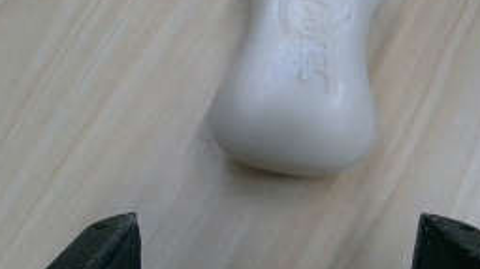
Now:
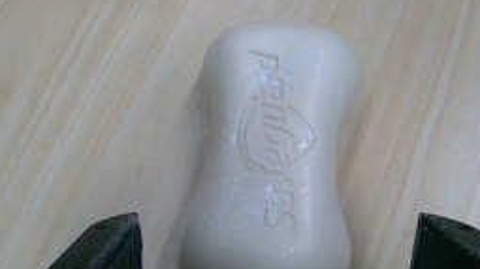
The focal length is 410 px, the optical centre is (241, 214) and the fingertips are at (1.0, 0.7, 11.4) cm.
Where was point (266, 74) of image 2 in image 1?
out of view
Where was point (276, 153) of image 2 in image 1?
[312, 22]
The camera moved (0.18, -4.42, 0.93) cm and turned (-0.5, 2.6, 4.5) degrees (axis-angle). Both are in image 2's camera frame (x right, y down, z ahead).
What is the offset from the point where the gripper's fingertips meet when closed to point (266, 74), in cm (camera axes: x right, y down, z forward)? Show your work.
Match in image 1: out of view, so can't triangulate
Depth ~ 12.2 cm
Right of the camera = (x - centre x) * depth / focal length = (266 - 241) * 12.2 / 410 = 0.7 cm
Down from the camera = (y - centre y) * depth / focal length = (74 - 214) * 12.2 / 410 = -4.2 cm
Offset = (right, down, depth) - fingertips = (0.7, -4.2, 12.2) - (1.0, 0.7, 11.4) = (-0.3, -4.9, 0.8) cm
If I closed now, would that point be between the fingertips? no
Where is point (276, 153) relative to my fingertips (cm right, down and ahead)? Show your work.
Match in image 1: (312, 22)
Lens distortion: small
Corrected for the turn = (312, 22) rotated by (0.5, -2.6, -4.5) degrees = (278, 15)
Parallax in y = 15 - 153 = -138 px
Pixels from centre = 15 - 214 = -199 px
Depth = (focal length * move down - pixels from centre * move ahead) / parallax = (410 * (-4.42) - (-199) * 0.93) / (-138) = (-1812.2 - (-185.07)) / (-138) = -1627.13 / (-138) = 11.8 cm
Right of the camera = (x - centre x) * depth / focal length = (276 - 241) * 11.8 / 410 = 1.0 cm
Down from the camera = (y - centre y) * depth / focal length = (153 - 214) * 11.8 / 410 = -1.8 cm
Offset = (right, down, depth) - fingertips = (1.0, -1.8, 11.8) - (1.0, 0.7, 11.4) = (0.0, -2.5, 0.4) cm
If I closed now, would that point be between the fingertips? no
